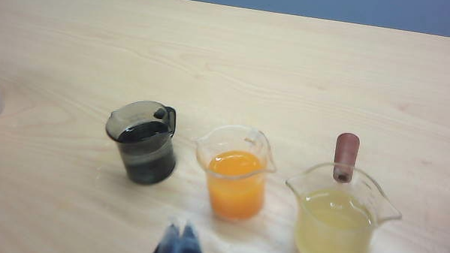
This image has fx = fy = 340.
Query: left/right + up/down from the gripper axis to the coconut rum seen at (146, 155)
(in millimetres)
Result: Left 55 mm, then down 122 mm.
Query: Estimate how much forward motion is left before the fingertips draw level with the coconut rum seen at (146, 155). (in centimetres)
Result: Approximately 17.4 cm.
